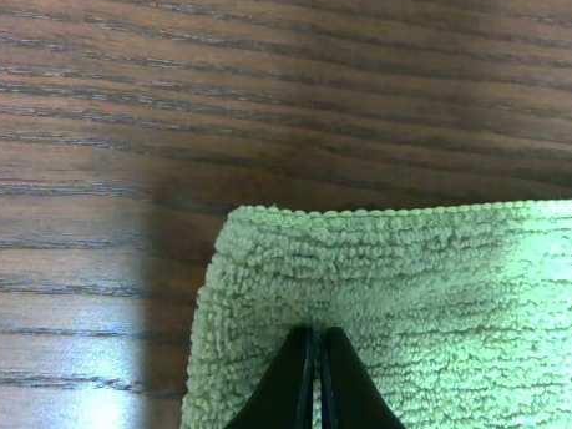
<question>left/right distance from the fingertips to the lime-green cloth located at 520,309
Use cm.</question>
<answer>5.2 cm to the right</answer>
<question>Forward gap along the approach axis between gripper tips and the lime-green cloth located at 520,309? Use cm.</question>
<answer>around 0.7 cm</answer>
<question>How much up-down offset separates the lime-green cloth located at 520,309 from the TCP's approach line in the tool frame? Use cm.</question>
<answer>0.5 cm up</answer>
